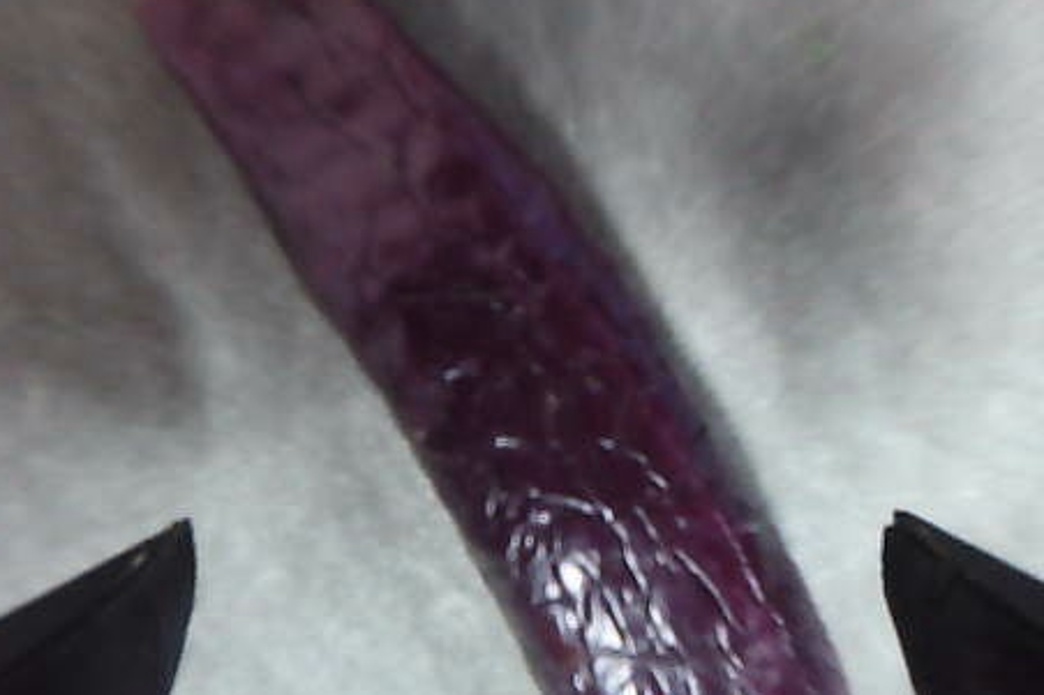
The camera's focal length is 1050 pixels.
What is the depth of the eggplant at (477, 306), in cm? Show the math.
True size: about 3.3 cm
Edges: (368, 373), (592, 238)
Size in pixels = sqrt((592 - 368)^2 + (373 - 238)^2) = 262 px
Distance from the camera = focal length * true size / size in pixels = 1050 * 3.3 / 262 = 13.2 cm
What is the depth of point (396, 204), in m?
0.12
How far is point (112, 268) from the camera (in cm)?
14.6
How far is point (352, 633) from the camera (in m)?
0.16
